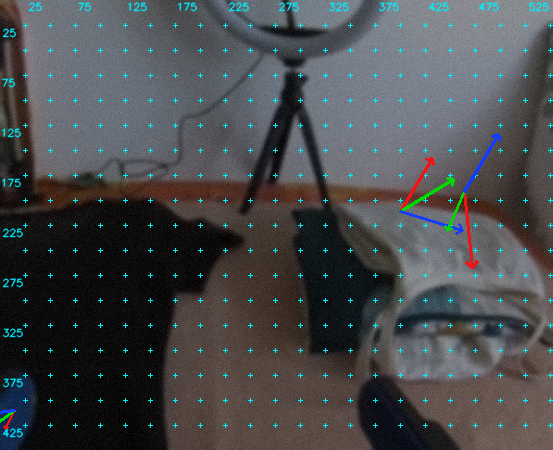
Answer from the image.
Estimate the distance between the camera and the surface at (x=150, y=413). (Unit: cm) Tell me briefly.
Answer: 23.8 centimetres.
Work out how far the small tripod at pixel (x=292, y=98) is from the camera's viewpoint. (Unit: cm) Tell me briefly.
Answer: About 51.2 centimetres from the camera.
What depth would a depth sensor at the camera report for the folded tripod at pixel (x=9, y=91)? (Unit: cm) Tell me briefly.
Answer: Depth: 45.8 centimetres.
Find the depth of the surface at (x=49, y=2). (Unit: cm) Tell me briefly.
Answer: Depth: 45.3 centimetres.
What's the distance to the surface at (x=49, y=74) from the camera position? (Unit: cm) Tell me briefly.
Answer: Roughly 50.8 centimetres.
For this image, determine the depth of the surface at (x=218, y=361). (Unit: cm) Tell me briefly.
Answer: It's roughly 30.3 centimetres from the lens.
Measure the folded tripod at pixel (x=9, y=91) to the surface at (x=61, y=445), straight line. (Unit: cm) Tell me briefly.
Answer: Somewhere around 50.3 centimetres.
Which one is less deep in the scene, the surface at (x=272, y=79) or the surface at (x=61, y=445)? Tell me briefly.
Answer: the surface at (x=61, y=445)
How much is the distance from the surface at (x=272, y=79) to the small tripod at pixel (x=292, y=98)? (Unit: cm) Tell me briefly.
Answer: approx 9.4 centimetres
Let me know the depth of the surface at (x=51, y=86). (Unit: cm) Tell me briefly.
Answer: Looks like 51.7 centimetres.
